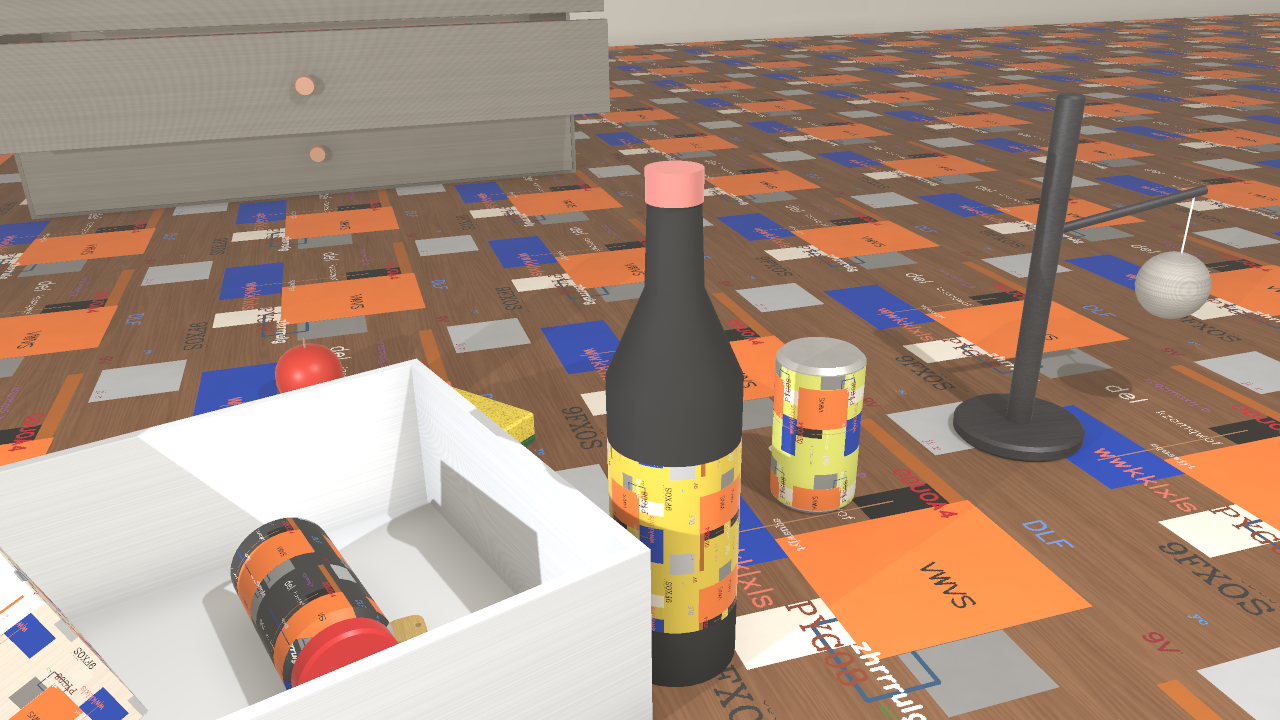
- camera-to-can seen at (816, 423) distance: 706 mm
- measured distance the can seen at (816, 423) to the ball seen at (1173, 285): 336 mm
- point-to-point distance the jar seen at (306, 601)–the bottle seen at (679, 437): 234 mm
- dist the spot at pixel (112, 462) to the spot at pixel (150, 469): 23 mm
- the spot at pixel (112, 462) distance from lens: 614 mm
- the jar seen at (306, 601) vs the ball seen at (1173, 285) nearer: the jar
- range to the spot at pixel (150, 469): 629 mm
